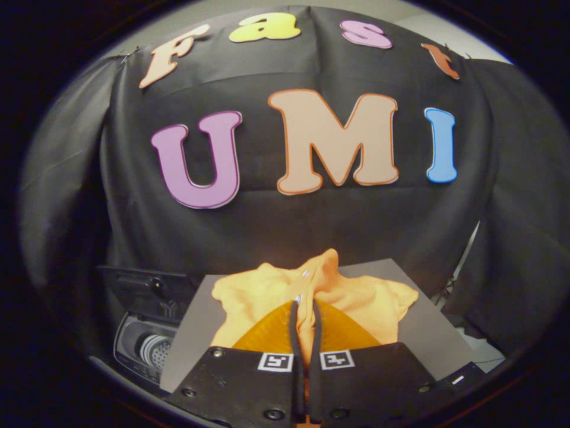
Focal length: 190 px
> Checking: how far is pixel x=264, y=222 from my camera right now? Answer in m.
Close to 0.551 m.
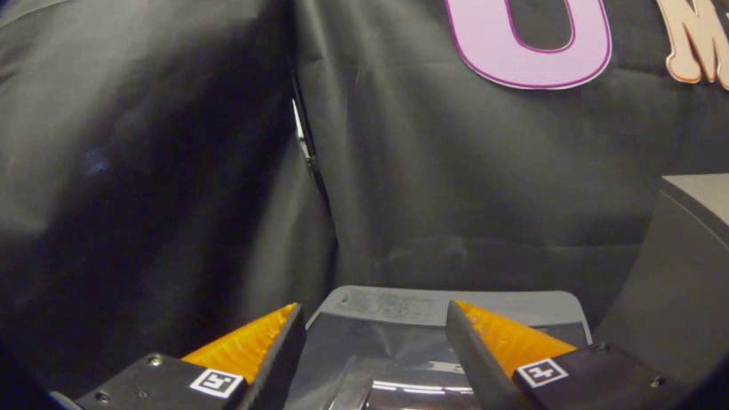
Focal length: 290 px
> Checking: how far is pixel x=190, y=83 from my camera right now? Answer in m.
Close to 0.230 m.
